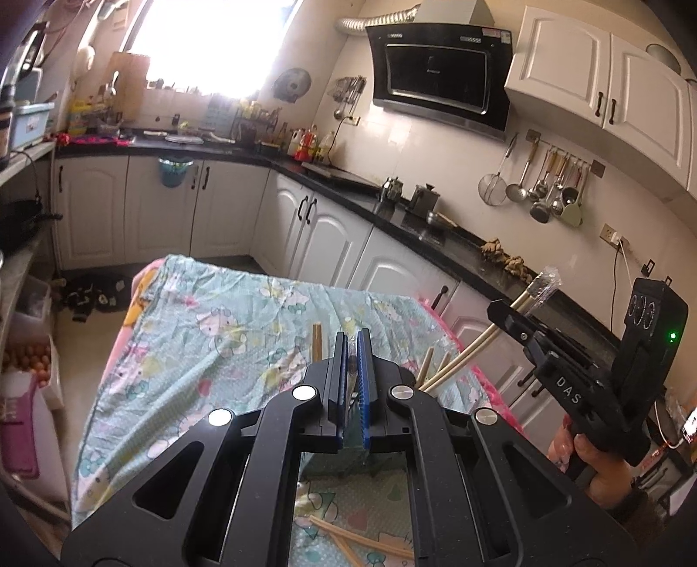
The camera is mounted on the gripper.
Distance of the surface at (311, 160) from the lens, in inches? Return JSON.
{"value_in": 67}

At what distance from the camera does the surface at (515, 275) appear, in inches? Return JSON.
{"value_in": 38}

In terms of distance from the camera, does the surface at (338, 56) exceed the surface at (531, 114)? Return JSON.
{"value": true}

distance from camera to the surface at (271, 308), in inches? Return JSON.
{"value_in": 22}

Report the depth value at the surface at (352, 133). Measure in inches. Return JSON.
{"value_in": 67}

What depth does the camera see the surface at (433, 225) at, in inches? Return JSON.
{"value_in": 45}

